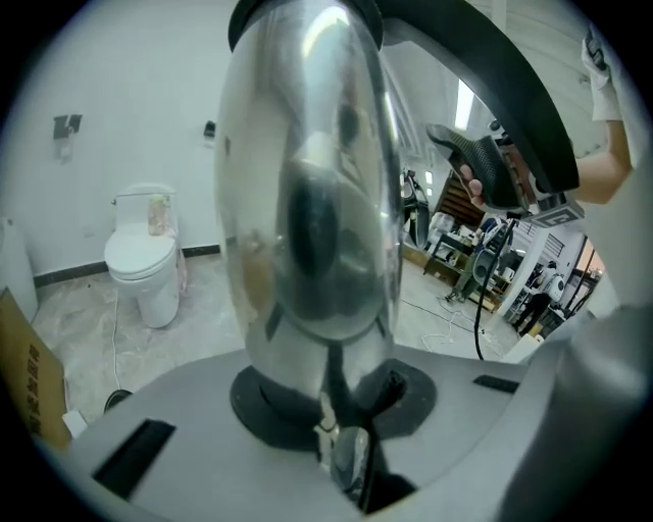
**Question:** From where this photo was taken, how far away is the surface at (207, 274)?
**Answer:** 1.007 m

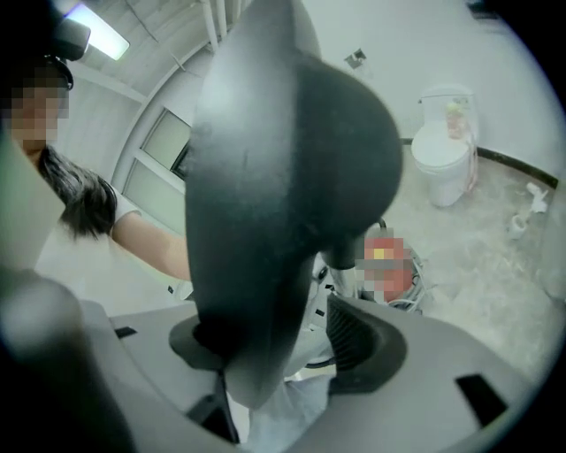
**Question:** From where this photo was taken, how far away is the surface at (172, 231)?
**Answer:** 2.136 m

